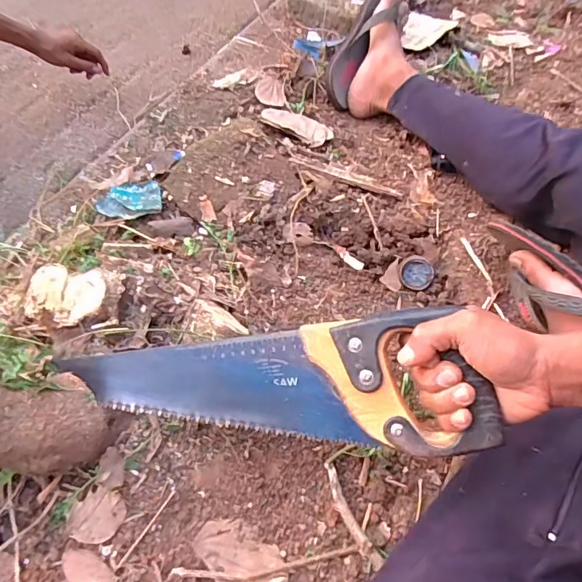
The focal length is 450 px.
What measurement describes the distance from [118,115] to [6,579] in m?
0.81

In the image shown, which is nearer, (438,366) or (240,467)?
(438,366)

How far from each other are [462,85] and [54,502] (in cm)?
79.3

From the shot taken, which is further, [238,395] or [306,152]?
[306,152]

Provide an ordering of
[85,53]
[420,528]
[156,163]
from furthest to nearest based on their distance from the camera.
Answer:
[85,53]
[156,163]
[420,528]

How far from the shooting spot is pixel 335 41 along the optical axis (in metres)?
0.81

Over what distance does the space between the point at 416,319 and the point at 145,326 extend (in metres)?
0.28

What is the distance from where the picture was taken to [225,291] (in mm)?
532

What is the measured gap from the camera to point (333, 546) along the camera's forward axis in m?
0.40

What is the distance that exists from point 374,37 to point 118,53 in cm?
62.4

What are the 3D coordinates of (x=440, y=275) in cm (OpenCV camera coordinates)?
(18.2, -1.9, 55.2)

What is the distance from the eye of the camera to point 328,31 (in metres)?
0.82

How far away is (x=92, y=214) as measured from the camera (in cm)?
60.6

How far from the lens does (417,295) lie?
54.1cm

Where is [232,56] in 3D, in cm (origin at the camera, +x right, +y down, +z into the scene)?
(-10.5, -42.4, 82.2)

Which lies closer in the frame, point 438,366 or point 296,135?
point 438,366

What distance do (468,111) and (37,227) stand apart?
1.977ft

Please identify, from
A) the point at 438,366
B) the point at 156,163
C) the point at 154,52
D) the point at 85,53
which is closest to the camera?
the point at 438,366

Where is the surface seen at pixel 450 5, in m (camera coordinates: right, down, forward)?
(0.319, -0.571, 0.909)

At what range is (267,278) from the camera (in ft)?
1.78

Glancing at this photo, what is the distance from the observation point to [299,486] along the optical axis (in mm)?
435

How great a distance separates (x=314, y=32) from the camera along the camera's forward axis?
2.716 feet

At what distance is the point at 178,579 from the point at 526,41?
94.7cm
